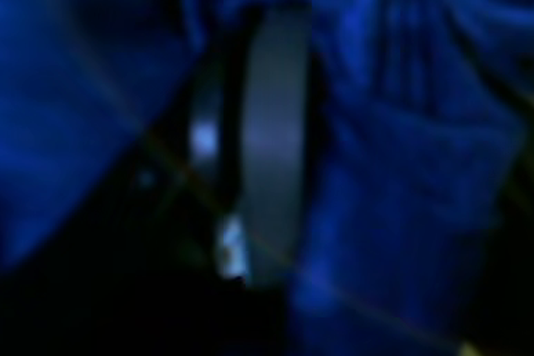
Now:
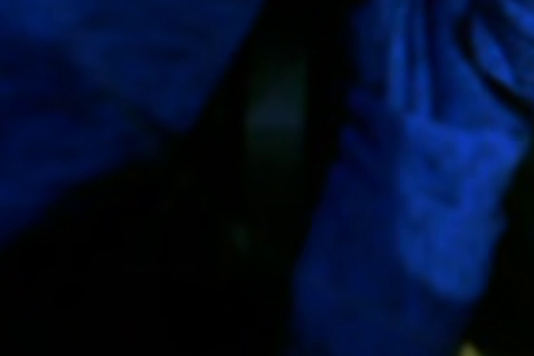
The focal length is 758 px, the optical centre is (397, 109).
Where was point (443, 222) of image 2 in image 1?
moved
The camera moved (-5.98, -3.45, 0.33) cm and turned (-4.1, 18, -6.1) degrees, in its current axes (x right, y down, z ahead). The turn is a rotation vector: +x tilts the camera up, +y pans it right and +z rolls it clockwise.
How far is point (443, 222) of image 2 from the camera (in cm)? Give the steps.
Match in image 1: it moved, so can't triangulate
Estimated depth ≈ 8.6 cm
